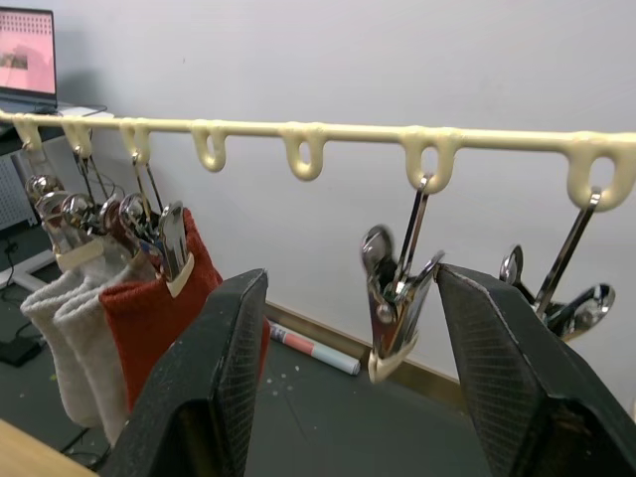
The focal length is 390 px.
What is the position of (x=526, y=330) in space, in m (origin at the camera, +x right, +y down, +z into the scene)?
(0.037, 0.017, 0.069)

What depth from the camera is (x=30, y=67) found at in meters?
1.006

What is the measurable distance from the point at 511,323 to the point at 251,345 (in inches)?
2.03

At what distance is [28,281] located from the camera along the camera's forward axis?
124.0 centimetres

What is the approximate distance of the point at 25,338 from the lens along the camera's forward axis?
3.479ft

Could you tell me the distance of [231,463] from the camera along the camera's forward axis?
0.221ft

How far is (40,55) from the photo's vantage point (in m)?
0.997

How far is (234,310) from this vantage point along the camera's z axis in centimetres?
7.6

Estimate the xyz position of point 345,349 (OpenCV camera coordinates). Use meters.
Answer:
(0.079, 0.329, 1.126)

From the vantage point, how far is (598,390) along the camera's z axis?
0.060 meters

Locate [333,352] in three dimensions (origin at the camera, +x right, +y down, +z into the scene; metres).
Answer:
(0.044, 0.331, 1.105)

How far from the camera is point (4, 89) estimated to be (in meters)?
1.031

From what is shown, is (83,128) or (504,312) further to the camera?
(83,128)

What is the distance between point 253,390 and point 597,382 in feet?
0.211

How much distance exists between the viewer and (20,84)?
1.018m

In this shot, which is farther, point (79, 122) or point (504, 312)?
point (79, 122)

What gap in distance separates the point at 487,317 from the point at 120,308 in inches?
7.13

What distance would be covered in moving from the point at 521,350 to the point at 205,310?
59 mm

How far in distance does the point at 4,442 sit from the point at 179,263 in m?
0.231

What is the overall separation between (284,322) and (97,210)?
3.344 ft
